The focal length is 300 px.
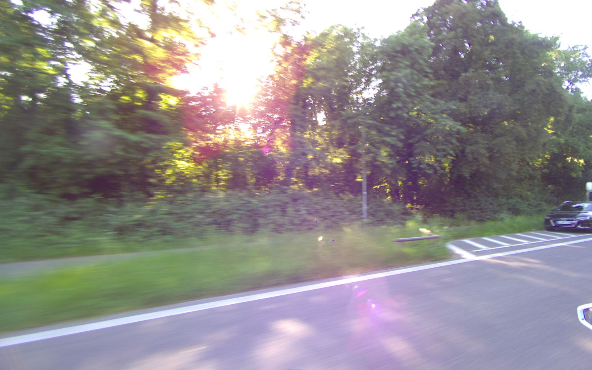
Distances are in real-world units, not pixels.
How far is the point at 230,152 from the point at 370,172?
332 inches

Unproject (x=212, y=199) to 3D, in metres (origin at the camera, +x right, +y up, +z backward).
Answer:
(-3.73, -0.50, -13.17)

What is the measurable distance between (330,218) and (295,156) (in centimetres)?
346

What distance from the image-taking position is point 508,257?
24.4 ft

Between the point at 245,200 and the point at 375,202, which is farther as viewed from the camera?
the point at 375,202

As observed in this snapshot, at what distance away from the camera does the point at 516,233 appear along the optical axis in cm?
1262

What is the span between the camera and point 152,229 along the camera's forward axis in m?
10.6

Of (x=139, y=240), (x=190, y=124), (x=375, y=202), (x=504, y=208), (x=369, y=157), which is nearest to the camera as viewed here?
(x=139, y=240)

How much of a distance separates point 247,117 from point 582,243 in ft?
50.4

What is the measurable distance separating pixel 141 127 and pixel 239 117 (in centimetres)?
539

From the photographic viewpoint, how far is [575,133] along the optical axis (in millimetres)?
24682

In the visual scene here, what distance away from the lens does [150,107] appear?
13.8 m

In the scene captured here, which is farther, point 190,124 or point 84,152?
point 190,124

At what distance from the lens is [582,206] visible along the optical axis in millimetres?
14772

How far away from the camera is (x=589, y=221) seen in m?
14.1

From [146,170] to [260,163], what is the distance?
5399 mm

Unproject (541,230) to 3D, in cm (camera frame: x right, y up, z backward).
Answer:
(1111, -189, -1384)

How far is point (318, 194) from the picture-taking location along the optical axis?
18967mm

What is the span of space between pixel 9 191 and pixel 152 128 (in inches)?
219

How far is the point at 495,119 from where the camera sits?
17.4 meters

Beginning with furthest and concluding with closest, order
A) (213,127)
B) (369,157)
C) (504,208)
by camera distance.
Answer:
1. (504,208)
2. (213,127)
3. (369,157)

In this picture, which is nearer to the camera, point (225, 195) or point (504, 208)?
point (225, 195)

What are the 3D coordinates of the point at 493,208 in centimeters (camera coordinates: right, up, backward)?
(1425, -151, -2221)
